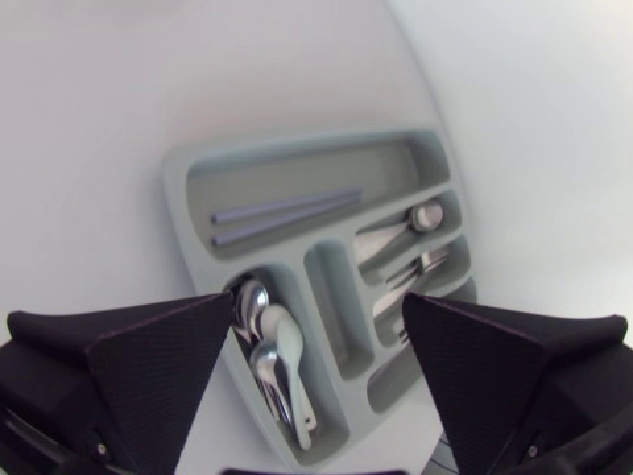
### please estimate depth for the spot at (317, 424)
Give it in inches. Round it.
~9 inches

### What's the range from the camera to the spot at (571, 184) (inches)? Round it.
~16 inches

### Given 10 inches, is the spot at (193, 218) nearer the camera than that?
yes

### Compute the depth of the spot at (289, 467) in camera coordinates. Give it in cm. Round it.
~19 centimeters

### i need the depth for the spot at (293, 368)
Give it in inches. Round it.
~9 inches

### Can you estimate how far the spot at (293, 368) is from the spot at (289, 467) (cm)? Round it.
~9 centimeters

